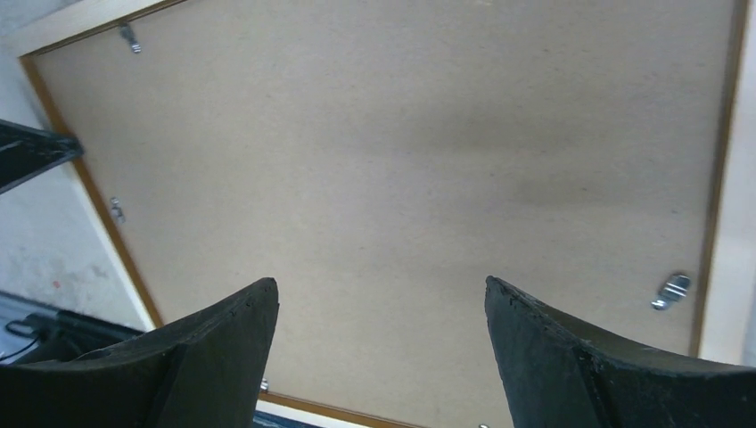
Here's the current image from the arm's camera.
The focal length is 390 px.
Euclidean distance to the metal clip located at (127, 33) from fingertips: 0.243 meters
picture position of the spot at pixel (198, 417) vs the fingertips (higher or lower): lower
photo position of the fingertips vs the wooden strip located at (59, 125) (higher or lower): lower
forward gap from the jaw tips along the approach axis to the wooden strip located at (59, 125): 0.188 meters
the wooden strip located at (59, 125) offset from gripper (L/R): left 0.264 meters
